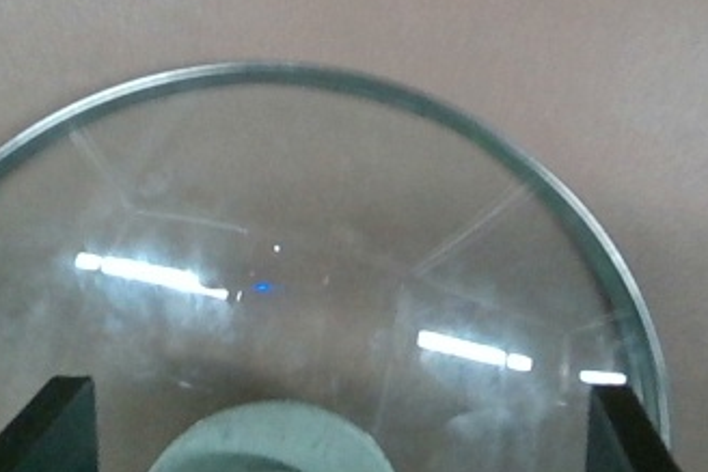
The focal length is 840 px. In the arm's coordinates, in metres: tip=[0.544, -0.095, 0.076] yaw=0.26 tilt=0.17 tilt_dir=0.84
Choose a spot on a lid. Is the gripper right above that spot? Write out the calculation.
Lid: at (309, 242)
Spot straight below the gripper: (321, 325)
Gap right in the picture ≈ -0.003 m
Gap up in the picture ≈ 0.025 m
Picture right, in the arm's axes = (cos(yaw), sin(yaw)) = (cos(0.26), sin(0.26)) = (0.966, 0.257)
Picture up, in the arm's axes = (-sin(yaw), cos(yaw)) = (-0.257, 0.966)
Move = gap right × picture right + gap up × picture up = -0.003 × (0.966, 0.257) + 0.025 × (-0.257, 0.966) = (-0.009, 0.023) m
Goal = tip + move = (0.544, -0.095) + (-0.009, 0.023) = (0.535, -0.072) m
Length of the move = √((-0.009)² + 0.023²) = 0.025 m
Lined up (within 0.02 m)? 0.025 ≥ 0.02, so no
